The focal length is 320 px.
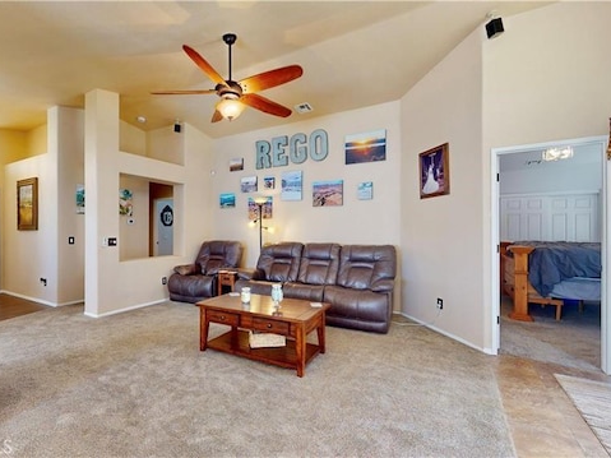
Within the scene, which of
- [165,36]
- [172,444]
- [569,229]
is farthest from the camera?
[569,229]

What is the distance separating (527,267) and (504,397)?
8.58ft

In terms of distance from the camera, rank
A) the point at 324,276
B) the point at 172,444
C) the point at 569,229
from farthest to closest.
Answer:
1. the point at 569,229
2. the point at 324,276
3. the point at 172,444

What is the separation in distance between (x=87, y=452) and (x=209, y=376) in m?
1.03

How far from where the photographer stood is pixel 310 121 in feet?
17.8

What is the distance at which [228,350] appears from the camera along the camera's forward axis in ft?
9.83

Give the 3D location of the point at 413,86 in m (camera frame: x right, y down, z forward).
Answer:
(1.41, -1.90, 4.42)

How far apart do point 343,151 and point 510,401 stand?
12.4 ft

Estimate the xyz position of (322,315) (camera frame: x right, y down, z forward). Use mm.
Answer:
(146, 858, 3171)

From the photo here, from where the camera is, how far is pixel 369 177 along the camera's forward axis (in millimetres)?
5042

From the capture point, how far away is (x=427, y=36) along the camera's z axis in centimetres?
349

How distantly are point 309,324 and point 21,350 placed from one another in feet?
9.58

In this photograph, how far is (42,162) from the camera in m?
4.98

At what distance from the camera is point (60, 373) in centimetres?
249

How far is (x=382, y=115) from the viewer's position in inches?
194

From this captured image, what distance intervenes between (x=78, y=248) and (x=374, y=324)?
16.2 ft

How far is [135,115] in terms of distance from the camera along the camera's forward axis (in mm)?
5294

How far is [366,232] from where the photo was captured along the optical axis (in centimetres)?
507

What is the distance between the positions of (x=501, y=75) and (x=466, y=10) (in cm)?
70

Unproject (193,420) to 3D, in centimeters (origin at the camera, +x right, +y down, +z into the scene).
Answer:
(-74, 125, 199)

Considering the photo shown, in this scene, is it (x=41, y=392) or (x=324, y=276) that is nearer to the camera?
(x=41, y=392)

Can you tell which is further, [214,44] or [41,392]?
[214,44]

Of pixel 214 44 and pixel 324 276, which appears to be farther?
pixel 324 276
